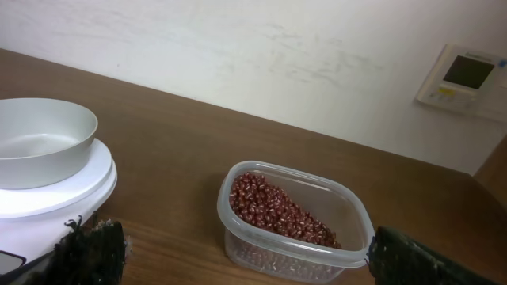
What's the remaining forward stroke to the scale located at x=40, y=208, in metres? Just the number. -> 0.116
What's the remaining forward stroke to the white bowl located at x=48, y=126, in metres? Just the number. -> 0.213
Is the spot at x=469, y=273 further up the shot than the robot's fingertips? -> No.
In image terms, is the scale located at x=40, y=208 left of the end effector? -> Yes.
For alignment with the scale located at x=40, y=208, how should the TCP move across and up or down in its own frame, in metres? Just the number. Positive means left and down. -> (0.197, 0.083)
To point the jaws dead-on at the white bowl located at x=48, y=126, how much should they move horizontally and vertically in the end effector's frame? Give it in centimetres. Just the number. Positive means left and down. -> (24.6, 3.9)
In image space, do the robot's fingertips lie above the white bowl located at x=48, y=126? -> No.
